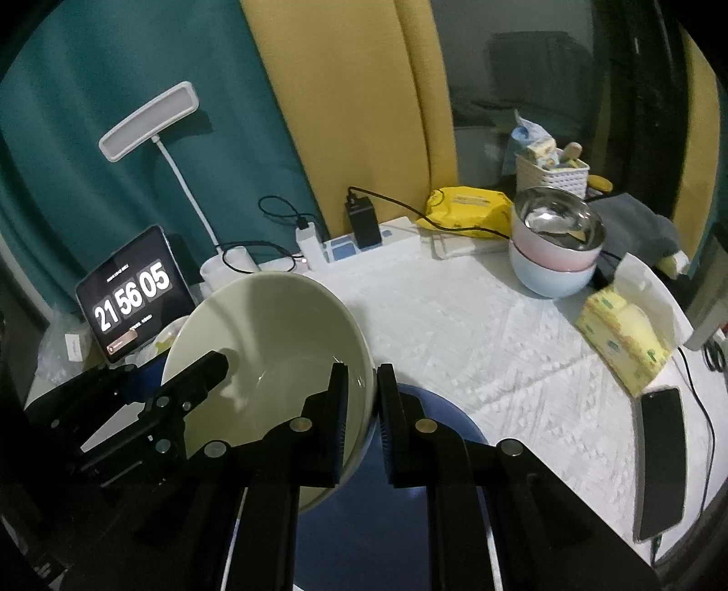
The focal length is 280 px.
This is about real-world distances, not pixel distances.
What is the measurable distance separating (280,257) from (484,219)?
1.123ft

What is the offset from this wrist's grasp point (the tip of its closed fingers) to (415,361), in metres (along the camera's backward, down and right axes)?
(-0.162, 0.032, 0.058)

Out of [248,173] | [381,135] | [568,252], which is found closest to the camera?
[568,252]

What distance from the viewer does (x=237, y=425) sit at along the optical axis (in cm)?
14.8

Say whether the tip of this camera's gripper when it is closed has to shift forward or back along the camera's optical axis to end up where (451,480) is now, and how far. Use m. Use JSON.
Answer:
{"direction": "back", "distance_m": 0.075}

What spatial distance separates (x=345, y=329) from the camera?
0.393ft

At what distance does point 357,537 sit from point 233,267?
0.39m

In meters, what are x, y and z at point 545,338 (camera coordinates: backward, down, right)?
(-0.258, 0.046, 0.204)

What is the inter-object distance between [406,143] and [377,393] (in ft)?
1.17

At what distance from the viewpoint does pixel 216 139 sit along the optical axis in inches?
12.44

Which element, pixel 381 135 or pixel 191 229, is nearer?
pixel 381 135

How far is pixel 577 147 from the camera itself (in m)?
0.28

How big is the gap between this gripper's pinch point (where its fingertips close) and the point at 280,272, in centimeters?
6.3

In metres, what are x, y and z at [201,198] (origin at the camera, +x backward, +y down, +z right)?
(-0.359, -0.150, -0.241)

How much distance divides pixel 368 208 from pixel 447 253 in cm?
12.5

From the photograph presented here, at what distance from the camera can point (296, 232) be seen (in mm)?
383

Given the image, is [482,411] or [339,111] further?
[339,111]

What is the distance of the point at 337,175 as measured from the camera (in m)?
0.38

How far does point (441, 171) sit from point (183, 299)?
1.540ft

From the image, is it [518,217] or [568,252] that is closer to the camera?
[568,252]

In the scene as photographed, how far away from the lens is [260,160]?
36.8 centimetres

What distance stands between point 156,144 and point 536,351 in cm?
52.4

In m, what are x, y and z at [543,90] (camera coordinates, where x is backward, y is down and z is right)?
(-0.549, -0.643, 0.568)

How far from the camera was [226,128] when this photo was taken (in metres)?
0.31

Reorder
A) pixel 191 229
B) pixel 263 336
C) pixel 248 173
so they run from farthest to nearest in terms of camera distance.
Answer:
1. pixel 191 229
2. pixel 248 173
3. pixel 263 336

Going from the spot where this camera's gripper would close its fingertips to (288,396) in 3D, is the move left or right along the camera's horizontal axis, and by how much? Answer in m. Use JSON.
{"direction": "left", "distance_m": 0.045}

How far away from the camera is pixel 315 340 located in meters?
0.15
